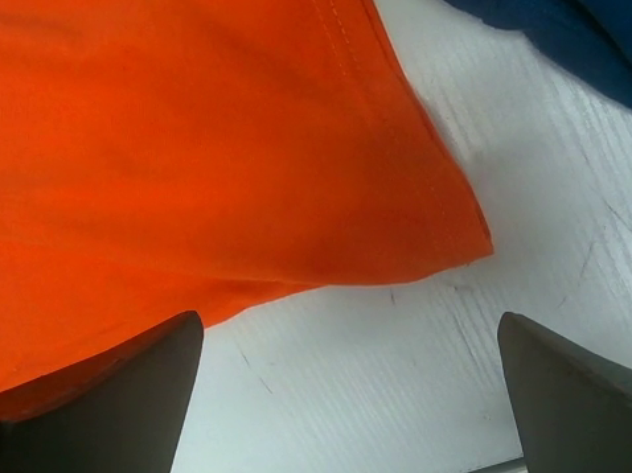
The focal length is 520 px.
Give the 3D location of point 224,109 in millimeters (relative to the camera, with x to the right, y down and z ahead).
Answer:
(-38, -54, 223)

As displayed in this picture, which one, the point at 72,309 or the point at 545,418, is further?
the point at 72,309

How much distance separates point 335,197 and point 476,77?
0.072 meters

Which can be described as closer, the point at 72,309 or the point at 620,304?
the point at 620,304

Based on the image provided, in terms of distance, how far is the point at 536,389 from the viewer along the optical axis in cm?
11.6

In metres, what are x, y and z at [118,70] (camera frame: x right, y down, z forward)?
(-0.087, -0.073, 0.237)

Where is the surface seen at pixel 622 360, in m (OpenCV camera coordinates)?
(0.121, 0.049, 0.193)

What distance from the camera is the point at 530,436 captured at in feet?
0.390

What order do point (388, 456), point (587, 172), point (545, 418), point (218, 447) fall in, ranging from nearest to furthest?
1. point (545, 418)
2. point (587, 172)
3. point (388, 456)
4. point (218, 447)

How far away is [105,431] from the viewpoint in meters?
0.095

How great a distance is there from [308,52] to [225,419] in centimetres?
18.2

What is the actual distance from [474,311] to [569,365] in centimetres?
11.2

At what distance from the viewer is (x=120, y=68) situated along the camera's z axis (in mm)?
236

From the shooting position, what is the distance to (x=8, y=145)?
0.881 feet

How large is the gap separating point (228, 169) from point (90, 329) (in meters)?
0.125

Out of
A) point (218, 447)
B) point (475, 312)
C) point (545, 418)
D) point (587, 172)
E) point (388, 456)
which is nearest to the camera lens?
point (545, 418)

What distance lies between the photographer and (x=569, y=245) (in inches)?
7.51

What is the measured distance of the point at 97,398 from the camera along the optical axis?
0.092 meters

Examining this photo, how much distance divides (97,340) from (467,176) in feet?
0.689

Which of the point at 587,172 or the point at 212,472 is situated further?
the point at 212,472

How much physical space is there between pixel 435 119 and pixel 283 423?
0.528 ft

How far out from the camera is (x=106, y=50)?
23.7 cm

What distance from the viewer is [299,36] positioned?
0.678ft
